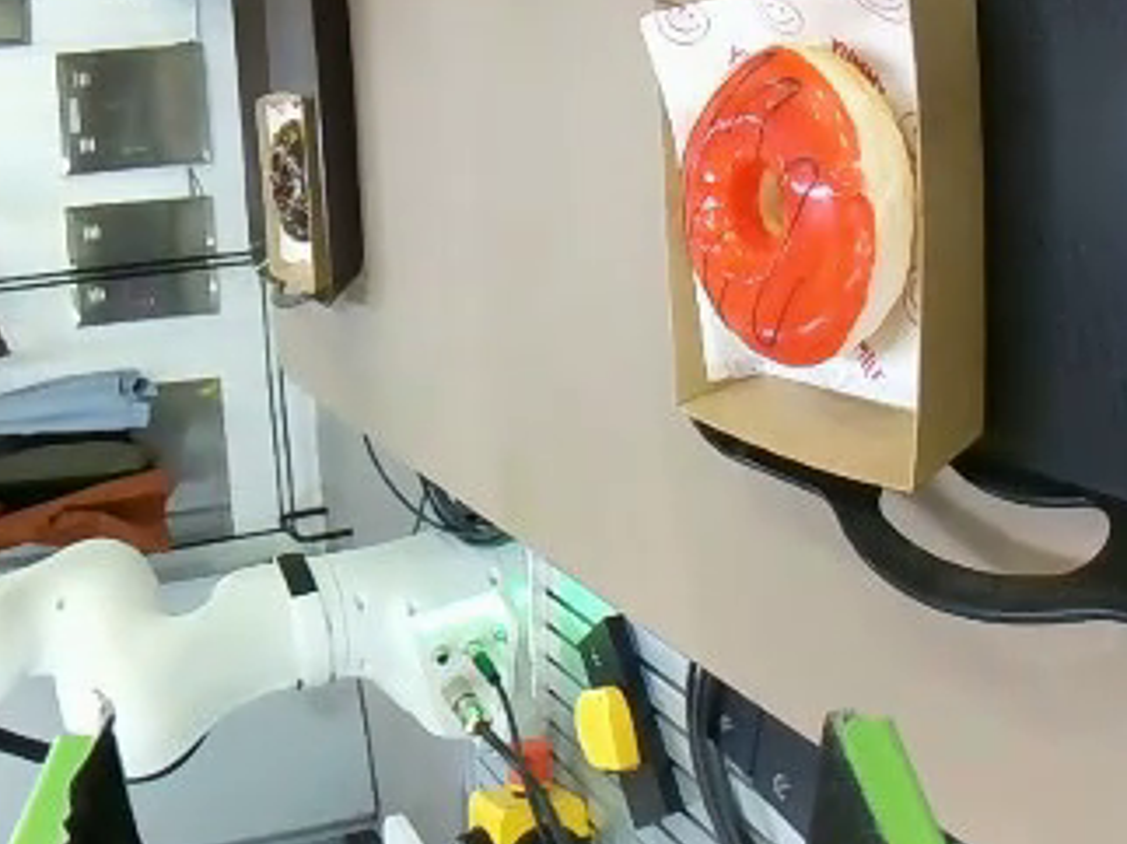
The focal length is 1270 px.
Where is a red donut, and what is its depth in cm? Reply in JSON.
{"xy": [799, 201], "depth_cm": 34.9}
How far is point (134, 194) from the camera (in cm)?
405.7
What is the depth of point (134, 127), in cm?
400.8
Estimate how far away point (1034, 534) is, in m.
0.316
